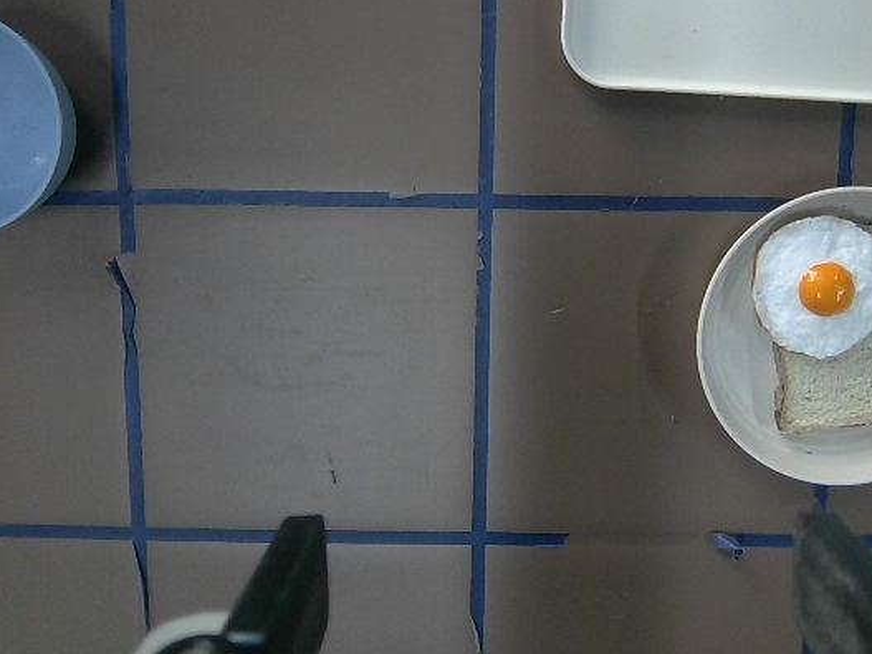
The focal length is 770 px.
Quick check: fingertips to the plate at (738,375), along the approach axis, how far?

36.0 cm.

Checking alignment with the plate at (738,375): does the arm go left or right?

Right.

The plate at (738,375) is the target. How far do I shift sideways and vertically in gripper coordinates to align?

Right 15.1 cm, then down 6.2 cm.

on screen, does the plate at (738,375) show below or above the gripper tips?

Above.

